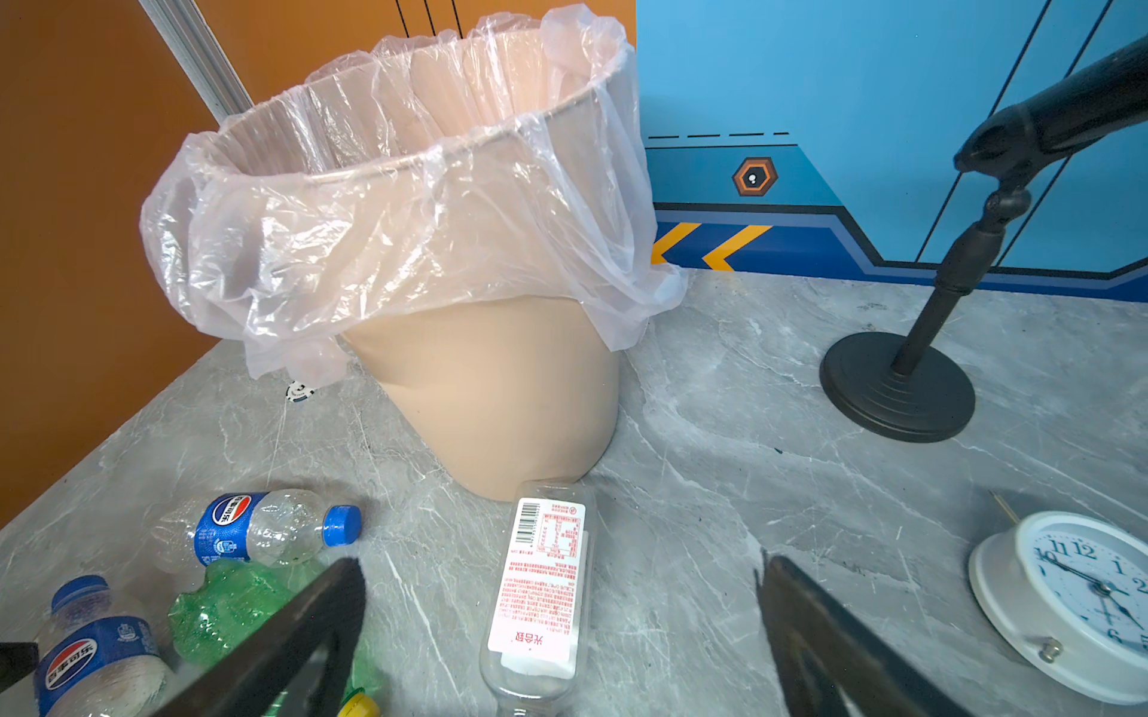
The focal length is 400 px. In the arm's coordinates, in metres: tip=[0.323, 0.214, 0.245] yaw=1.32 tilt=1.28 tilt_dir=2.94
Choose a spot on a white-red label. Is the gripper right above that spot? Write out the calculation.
White-red label: pixel (532, 625)
Spot straight below the gripper: (617, 711)
Offset right in the picture ≈ -0.046 m
Offset up in the picture ≈ 0.036 m
Picture right, in the arm's axes = (cos(yaw), sin(yaw)) = (cos(1.32), sin(1.32)) = (0.248, 0.969)
Picture up, in the arm's axes = (-sin(yaw), cos(yaw)) = (-0.969, 0.248)
Move = offset right · picture right + offset up · picture up = -0.046 · (0.248, 0.969) + 0.036 · (-0.969, 0.248) = (-0.046, -0.036) m
New position = tip + move = (0.323, 0.214) + (-0.046, -0.036) = (0.277, 0.178) m
Distance to move = √((-0.046)² + (-0.036)²) = 0.058 m
Lined up (within 0.02 m)? 0.058 ≥ 0.02, so no
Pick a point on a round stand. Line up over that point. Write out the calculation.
Round stand: pixel (918, 409)
Spot straight below the gripper: (617, 711)
Offset right in the picture ≈ 0.278 m
Offset up in the picture ≈ 0.176 m
Picture right, in the arm's axes = (cos(yaw), sin(yaw)) = (cos(1.32), sin(1.32)) = (0.248, 0.969)
Picture up, in the arm's axes = (-sin(yaw), cos(yaw)) = (-0.969, 0.248)
Move = offset right · picture right + offset up · picture up = 0.278 · (0.248, 0.969) + 0.176 · (-0.969, 0.248) = (-0.102, 0.313) m
New position = tip + move = (0.323, 0.214) + (-0.102, 0.313) = (0.221, 0.527) m
Distance to move = √((-0.102)² + 0.313²) = 0.329 m
Lined up before the move (within 0.02 m)? 0.329 ≥ 0.02, so no
